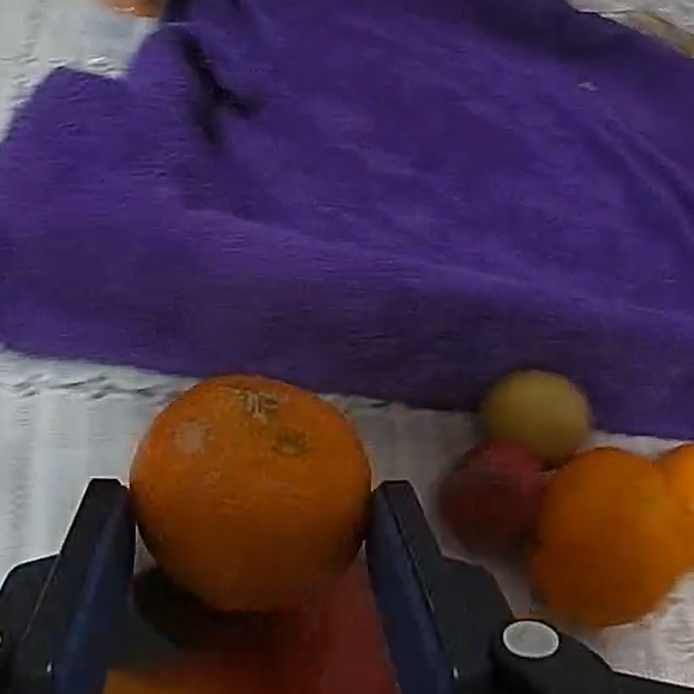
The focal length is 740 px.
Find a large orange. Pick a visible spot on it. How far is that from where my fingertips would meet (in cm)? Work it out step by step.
Where the fingertips would meet: at (247, 504), depth ≈ 13.1 cm
Large orange: at (250, 478), depth ≈ 10.4 cm
Forward = object depth - fingertip depth = 10.4 - 13.1 = -2.7 cm
Right of the fingertips ≈ 0.0 cm
Down from the fingertips ≈ -1.1 cm
Total distance = √(forward² + right² + down²) = √((-2.7)² + 0.0² + (-1.1)²) = 2.9 cm
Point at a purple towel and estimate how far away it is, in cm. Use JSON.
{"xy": [370, 165], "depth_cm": 21.9}
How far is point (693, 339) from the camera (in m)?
0.163
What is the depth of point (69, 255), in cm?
13.7
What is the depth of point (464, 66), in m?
0.289
